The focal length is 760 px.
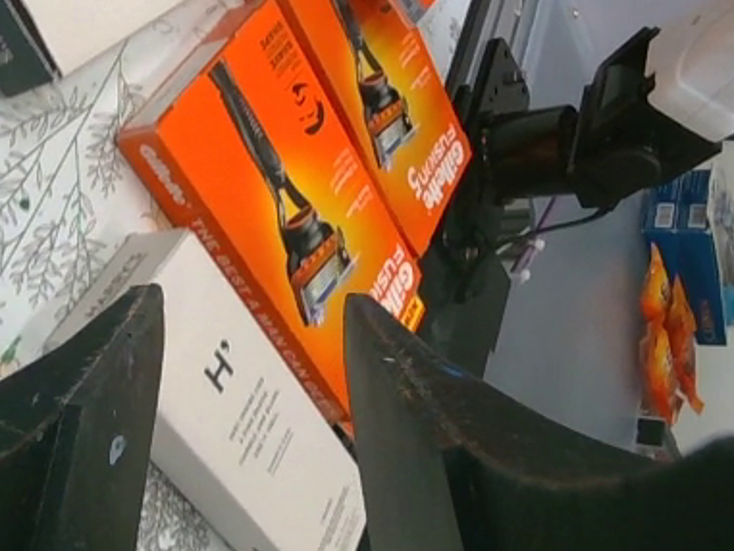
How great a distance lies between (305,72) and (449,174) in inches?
5.80

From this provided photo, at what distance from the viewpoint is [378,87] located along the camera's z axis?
399 millimetres

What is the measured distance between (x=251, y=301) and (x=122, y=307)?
193 millimetres

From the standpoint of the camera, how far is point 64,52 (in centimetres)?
21.7

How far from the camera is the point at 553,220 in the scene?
2.207 feet

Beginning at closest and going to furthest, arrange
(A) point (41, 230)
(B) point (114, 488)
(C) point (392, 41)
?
1. (B) point (114, 488)
2. (A) point (41, 230)
3. (C) point (392, 41)

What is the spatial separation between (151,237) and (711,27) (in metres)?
0.323

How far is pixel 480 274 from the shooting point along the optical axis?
1.771 ft

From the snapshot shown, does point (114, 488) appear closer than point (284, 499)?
Yes

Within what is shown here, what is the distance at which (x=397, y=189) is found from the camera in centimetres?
41.0

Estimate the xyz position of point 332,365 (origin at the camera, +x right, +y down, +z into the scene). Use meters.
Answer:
(-0.017, 0.041, 0.352)

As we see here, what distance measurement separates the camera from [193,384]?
0.261m

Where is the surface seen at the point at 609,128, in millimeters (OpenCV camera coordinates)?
(145, -90, 474)

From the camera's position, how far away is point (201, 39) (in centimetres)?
31.5

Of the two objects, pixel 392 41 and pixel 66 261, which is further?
pixel 392 41

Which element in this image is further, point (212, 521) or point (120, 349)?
point (212, 521)

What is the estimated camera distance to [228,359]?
0.276 m

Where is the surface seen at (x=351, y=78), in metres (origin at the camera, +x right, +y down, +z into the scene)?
(-0.008, -0.099, 0.377)

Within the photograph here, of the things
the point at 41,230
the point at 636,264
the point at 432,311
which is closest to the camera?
the point at 41,230

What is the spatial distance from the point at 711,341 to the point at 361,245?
749 mm

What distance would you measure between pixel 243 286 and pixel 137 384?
0.644ft

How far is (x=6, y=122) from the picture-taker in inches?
9.30
